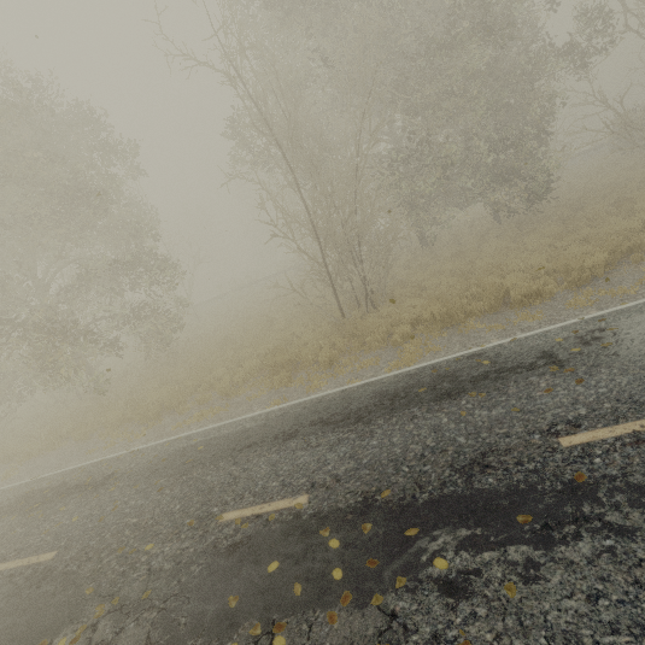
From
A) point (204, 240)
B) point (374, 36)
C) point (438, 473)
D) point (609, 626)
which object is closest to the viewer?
point (609, 626)

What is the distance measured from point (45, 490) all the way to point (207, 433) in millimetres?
4786

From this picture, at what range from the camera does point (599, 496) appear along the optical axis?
4329 mm

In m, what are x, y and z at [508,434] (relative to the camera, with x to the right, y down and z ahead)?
(2.56, 1.54, 5.65)

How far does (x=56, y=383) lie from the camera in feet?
49.4

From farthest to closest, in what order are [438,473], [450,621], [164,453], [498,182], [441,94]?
1. [498,182]
2. [441,94]
3. [164,453]
4. [438,473]
5. [450,621]

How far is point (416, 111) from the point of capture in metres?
15.7

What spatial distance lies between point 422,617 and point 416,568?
1.60ft

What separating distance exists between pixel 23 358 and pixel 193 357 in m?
6.47

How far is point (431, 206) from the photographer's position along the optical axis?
19196 millimetres

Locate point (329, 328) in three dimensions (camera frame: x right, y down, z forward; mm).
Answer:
(215, 190, 14169)

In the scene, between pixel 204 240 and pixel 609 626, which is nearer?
pixel 609 626

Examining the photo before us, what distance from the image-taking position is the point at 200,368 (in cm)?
1565

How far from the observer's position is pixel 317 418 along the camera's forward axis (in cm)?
819

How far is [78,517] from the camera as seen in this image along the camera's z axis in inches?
311

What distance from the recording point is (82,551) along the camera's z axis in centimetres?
673

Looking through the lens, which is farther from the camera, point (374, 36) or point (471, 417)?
point (374, 36)

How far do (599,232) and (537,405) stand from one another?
9.98 metres

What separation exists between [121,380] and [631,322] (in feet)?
64.2

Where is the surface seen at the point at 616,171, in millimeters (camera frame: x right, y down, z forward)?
(15876, -8238, 21526)

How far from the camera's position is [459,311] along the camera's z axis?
424 inches

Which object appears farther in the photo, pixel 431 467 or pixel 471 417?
pixel 471 417
